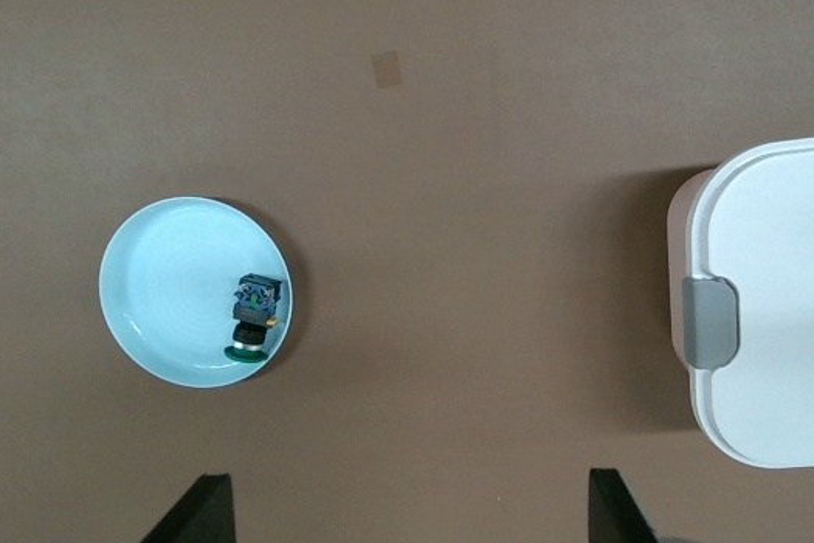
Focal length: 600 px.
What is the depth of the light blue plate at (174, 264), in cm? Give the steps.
Real span: about 18.4 cm
Opposite edges: (195, 197), (195, 387)
Apparent span = 387 - 197 = 190 px
Depth = focal length * real span / apparent span = 600 * 18.4 / 190 = 58.1 cm
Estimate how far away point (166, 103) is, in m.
0.555
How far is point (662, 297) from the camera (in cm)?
56.9
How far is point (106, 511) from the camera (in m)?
0.630
